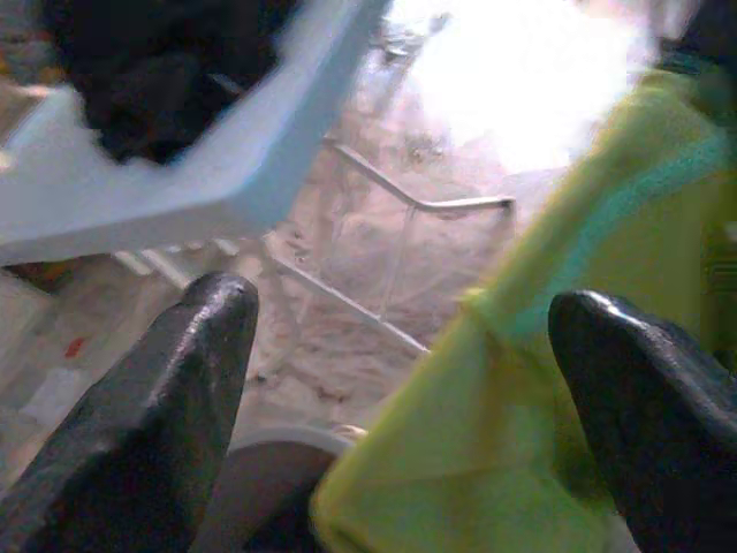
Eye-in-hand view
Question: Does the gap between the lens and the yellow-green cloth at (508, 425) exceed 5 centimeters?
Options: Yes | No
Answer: Yes

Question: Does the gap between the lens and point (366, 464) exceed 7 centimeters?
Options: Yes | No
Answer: Yes

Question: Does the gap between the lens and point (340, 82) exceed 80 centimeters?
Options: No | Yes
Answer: No

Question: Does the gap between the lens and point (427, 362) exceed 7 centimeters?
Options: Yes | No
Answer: Yes

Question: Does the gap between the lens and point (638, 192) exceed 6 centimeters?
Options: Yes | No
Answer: Yes

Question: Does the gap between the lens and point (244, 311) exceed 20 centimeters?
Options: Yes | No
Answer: No

